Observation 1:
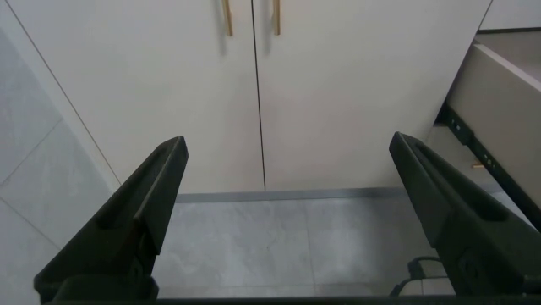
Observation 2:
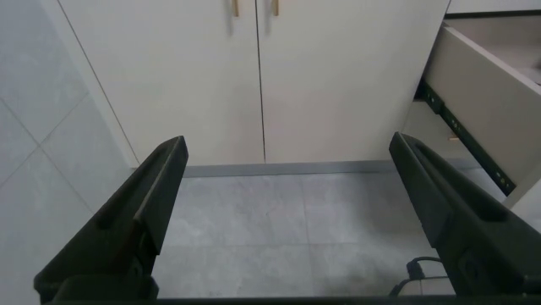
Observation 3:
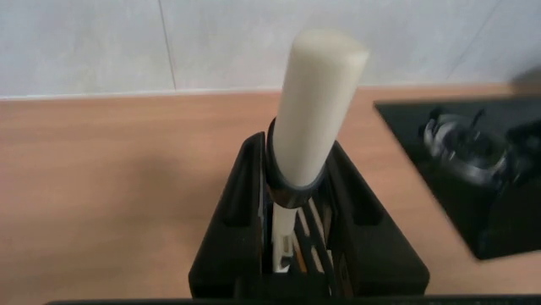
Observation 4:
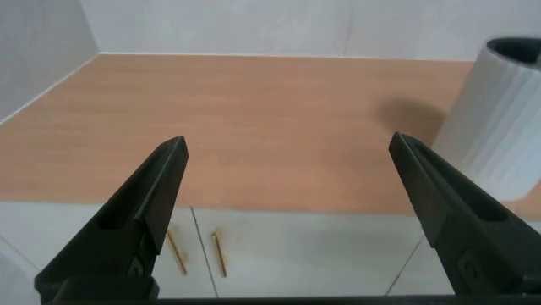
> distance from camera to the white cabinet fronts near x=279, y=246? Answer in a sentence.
In camera coordinates, the white cabinet fronts near x=279, y=246 have a depth of 51.2 cm.
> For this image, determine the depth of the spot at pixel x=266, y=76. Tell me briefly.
The spot at pixel x=266, y=76 sits 70.8 cm from the camera.
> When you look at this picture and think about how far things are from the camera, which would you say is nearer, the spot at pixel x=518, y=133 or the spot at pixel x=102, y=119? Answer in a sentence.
The spot at pixel x=518, y=133 and the spot at pixel x=102, y=119 differ in depth, and the closer of them is the spot at pixel x=518, y=133.
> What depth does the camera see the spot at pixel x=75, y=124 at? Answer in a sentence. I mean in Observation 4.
The spot at pixel x=75, y=124 lies at roughly 53.5 cm from the camera.
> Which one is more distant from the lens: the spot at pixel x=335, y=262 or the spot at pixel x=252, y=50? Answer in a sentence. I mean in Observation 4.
Of the spot at pixel x=335, y=262 and the spot at pixel x=252, y=50, the more remote from the camera is the spot at pixel x=252, y=50.
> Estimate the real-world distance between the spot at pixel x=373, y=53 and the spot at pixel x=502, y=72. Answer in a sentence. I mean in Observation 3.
The actual distance between the spot at pixel x=373, y=53 and the spot at pixel x=502, y=72 is close to 53.4 cm.
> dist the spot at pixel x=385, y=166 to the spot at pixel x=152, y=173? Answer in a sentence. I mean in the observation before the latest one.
The spot at pixel x=385, y=166 and the spot at pixel x=152, y=173 sit about 48.2 cm from each other.
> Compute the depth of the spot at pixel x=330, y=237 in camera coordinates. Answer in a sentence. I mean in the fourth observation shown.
The distance between the lens and the spot at pixel x=330, y=237 is 47.6 cm.
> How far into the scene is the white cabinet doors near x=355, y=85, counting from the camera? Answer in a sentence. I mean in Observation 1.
Seen from the camera, the white cabinet doors near x=355, y=85 lie at a depth of 58.7 cm.
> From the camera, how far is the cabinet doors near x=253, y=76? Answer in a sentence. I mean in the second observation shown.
The camera is separated from the cabinet doors near x=253, y=76 by 70.8 cm.
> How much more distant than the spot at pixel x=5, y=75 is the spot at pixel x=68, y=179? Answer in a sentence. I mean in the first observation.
The extra depth of the spot at pixel x=68, y=179 over the spot at pixel x=5, y=75 is 15.0 cm.
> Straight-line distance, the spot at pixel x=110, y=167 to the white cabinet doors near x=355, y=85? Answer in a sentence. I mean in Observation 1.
The segment joining the spot at pixel x=110, y=167 and the white cabinet doors near x=355, y=85 has a length of 66.8 cm.
